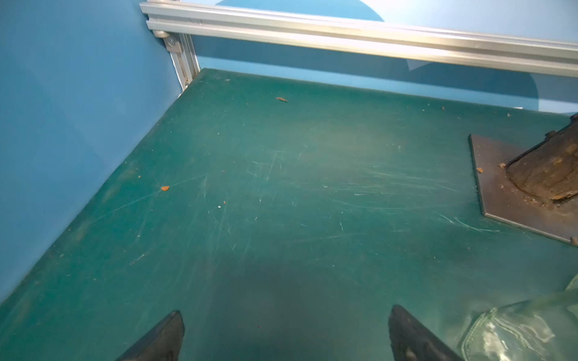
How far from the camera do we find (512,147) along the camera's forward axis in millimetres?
296

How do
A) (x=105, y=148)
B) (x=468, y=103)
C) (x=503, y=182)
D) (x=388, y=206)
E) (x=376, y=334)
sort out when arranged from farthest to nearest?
(x=468, y=103), (x=105, y=148), (x=503, y=182), (x=388, y=206), (x=376, y=334)

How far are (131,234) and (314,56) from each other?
14.17 inches

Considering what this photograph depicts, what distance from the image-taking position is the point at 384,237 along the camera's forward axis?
0.661ft

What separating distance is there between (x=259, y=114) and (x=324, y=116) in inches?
3.85

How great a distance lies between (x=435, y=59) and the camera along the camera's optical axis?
1.003 ft

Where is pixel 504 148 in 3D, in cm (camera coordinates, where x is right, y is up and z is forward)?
(29.8, 4.1, 29.4)

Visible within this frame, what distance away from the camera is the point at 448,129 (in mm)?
318

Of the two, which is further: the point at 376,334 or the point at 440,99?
the point at 440,99

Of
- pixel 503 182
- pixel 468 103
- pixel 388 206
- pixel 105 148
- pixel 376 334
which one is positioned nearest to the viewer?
pixel 376 334

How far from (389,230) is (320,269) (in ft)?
0.27

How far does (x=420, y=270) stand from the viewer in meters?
0.18

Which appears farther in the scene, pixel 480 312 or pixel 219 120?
pixel 219 120

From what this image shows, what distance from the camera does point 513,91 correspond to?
350mm

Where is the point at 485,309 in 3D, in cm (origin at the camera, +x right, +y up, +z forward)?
(16.5, -10.0, 16.7)

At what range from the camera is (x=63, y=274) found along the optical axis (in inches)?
6.50

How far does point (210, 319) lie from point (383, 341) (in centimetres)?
13.4

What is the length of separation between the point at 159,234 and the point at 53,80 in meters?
0.20

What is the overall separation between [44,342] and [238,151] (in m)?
0.22

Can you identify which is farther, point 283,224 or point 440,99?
point 440,99

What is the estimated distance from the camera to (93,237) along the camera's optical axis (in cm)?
18.6

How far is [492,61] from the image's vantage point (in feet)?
0.97

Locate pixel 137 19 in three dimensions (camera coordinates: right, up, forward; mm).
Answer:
(-224, 221, 313)
